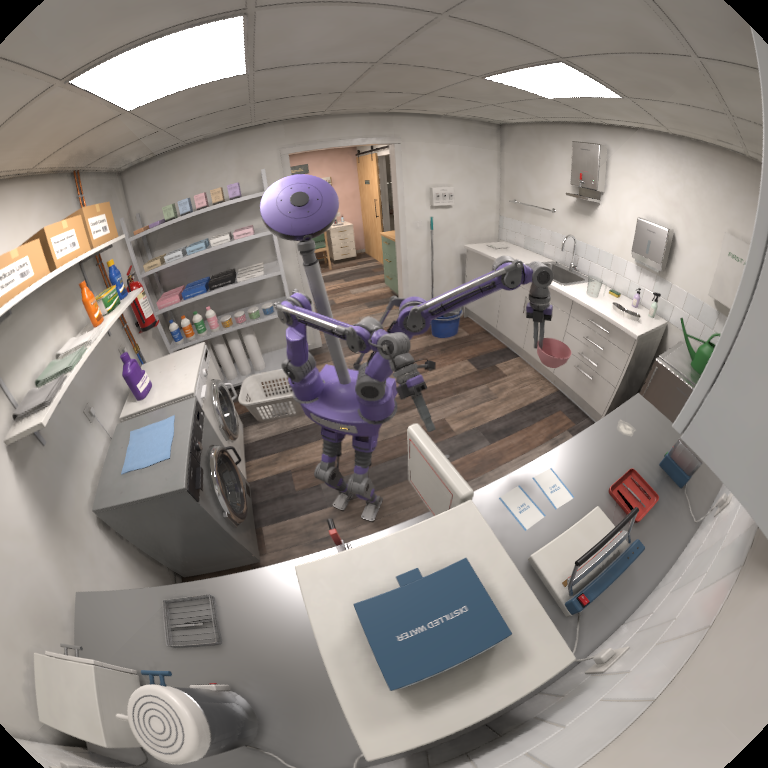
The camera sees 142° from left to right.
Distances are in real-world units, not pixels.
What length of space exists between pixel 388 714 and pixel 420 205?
342.2 centimetres

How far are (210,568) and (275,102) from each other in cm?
292.0

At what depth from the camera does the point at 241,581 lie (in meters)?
0.704

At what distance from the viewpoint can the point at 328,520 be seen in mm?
592

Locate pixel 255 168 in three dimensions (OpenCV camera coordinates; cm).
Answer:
(-109.3, -183.3, 202.4)

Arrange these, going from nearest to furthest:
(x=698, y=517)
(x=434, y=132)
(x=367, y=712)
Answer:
(x=367, y=712) < (x=698, y=517) < (x=434, y=132)

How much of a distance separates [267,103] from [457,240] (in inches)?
96.00

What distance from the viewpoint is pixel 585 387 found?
2119 millimetres

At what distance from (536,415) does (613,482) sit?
4.977 feet

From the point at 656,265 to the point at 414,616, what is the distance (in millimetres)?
2574

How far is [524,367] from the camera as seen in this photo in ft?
9.141

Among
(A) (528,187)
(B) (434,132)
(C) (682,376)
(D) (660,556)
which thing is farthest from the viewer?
(A) (528,187)

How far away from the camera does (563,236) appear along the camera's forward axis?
2.390 meters

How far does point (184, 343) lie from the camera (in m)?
2.298

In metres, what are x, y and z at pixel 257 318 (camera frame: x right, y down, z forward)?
(-1.096, -0.567, 2.485)

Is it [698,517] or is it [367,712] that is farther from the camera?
[698,517]

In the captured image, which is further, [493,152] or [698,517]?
[493,152]

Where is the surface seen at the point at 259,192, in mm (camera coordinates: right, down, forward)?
(-1010, -1554, 2034)

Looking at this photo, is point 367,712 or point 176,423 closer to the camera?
point 367,712

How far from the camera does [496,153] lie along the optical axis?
261.7 centimetres

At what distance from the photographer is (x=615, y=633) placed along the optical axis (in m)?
0.454

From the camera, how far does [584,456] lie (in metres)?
0.949

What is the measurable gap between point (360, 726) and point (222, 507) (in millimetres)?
1253
